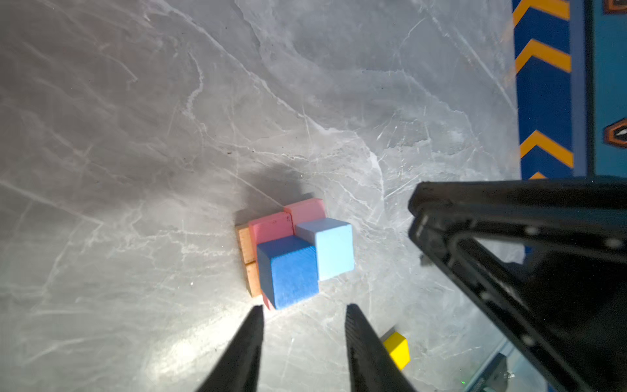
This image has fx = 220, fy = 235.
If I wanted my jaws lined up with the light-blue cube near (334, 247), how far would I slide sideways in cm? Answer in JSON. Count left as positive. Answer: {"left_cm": -2.1}
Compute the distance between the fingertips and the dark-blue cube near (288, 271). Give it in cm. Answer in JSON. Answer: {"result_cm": 3.6}
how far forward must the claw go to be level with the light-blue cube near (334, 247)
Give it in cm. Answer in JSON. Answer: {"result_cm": 5.2}
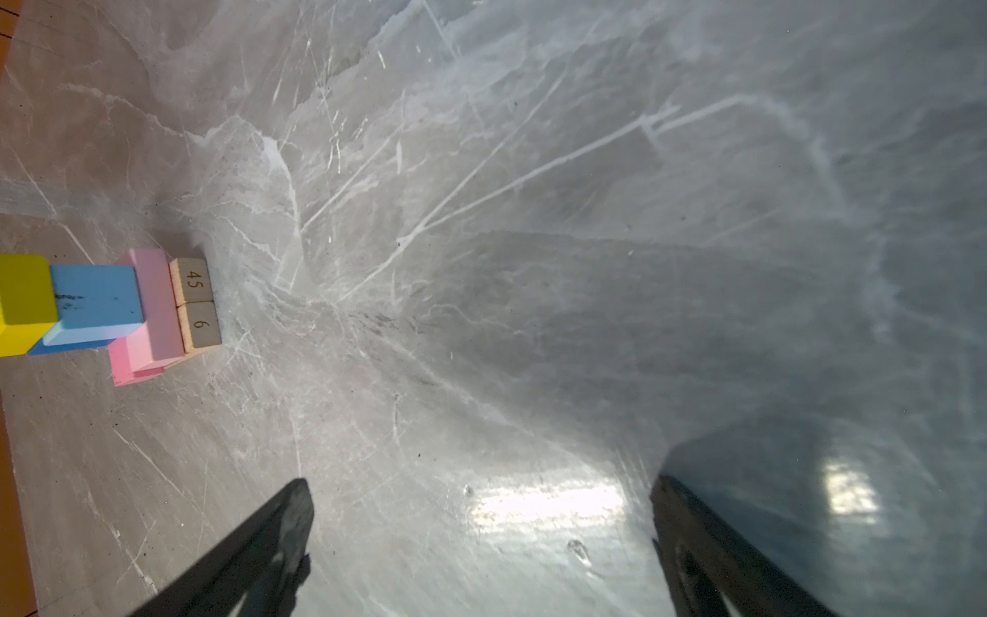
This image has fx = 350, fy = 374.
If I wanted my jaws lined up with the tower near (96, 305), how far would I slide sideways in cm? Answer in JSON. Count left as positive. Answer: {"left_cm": 18.6}
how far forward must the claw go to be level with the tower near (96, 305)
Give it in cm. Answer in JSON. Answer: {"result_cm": 9.0}
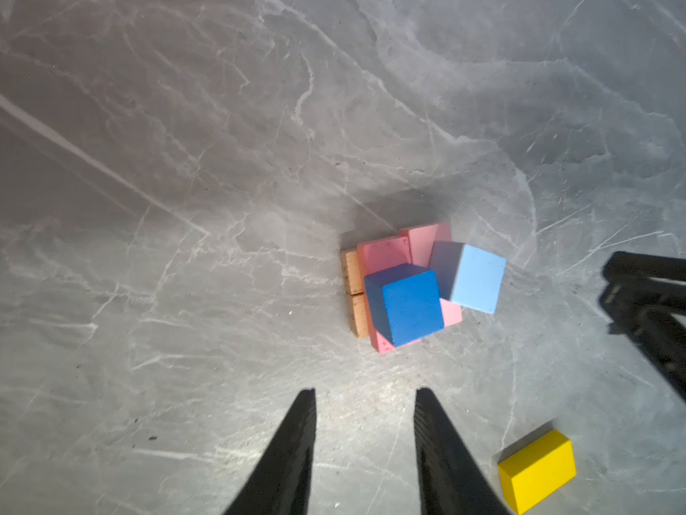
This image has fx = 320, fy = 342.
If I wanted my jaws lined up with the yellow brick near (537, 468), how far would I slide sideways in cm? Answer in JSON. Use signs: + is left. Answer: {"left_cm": -13.3}
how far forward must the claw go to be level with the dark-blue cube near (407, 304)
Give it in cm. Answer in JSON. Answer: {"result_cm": 6.1}
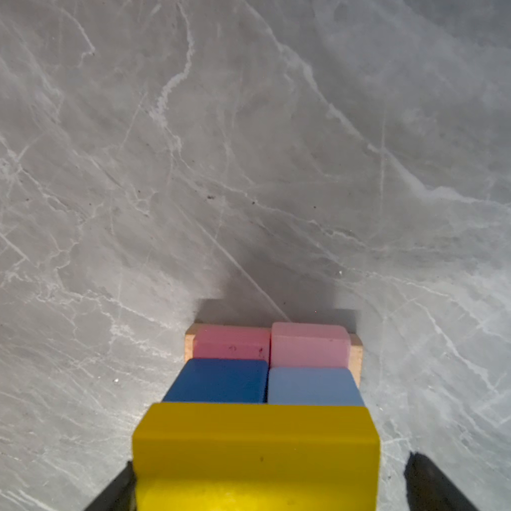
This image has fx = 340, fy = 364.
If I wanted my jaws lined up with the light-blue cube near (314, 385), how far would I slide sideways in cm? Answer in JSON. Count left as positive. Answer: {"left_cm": -1.3}
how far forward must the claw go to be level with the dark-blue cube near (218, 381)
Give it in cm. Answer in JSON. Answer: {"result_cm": 2.3}
